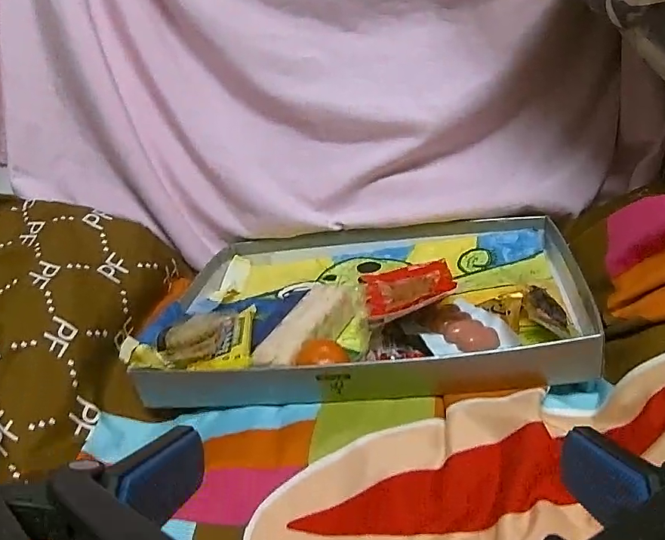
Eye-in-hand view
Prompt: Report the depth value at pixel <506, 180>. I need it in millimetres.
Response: 574mm

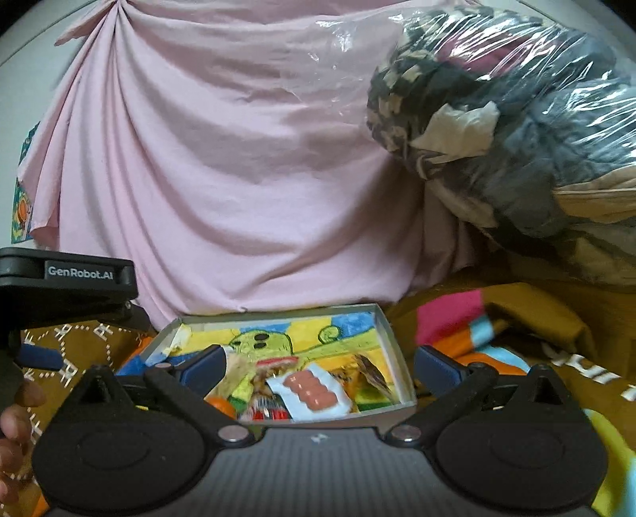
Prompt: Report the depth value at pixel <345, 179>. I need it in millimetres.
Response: 521mm

